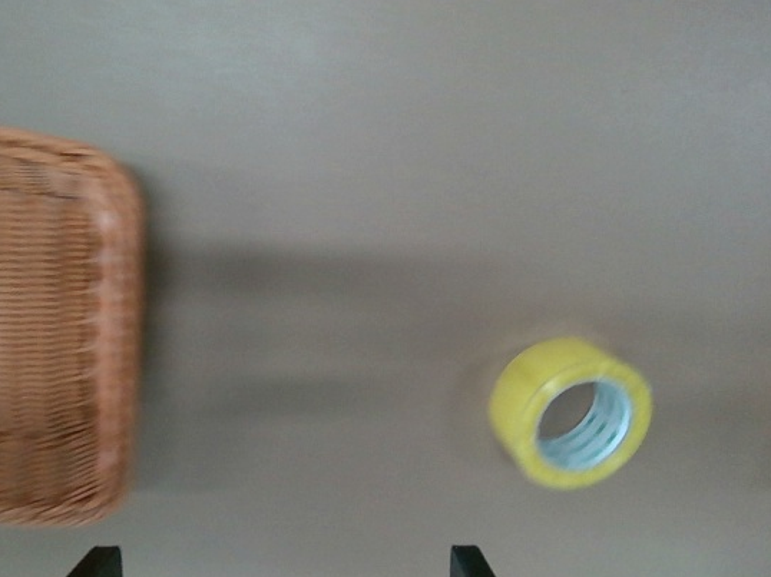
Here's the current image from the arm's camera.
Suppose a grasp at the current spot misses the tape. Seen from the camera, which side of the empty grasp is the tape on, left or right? Right.
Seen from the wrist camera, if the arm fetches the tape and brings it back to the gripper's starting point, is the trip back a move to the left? Yes.
